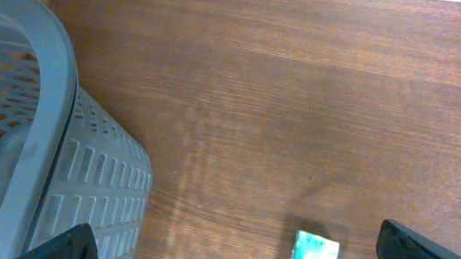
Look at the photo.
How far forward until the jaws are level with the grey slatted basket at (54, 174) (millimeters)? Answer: Approximately 58 millimeters.
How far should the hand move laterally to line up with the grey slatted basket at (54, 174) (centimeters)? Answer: Left by 10 centimeters.
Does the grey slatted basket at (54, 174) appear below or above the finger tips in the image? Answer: Above.
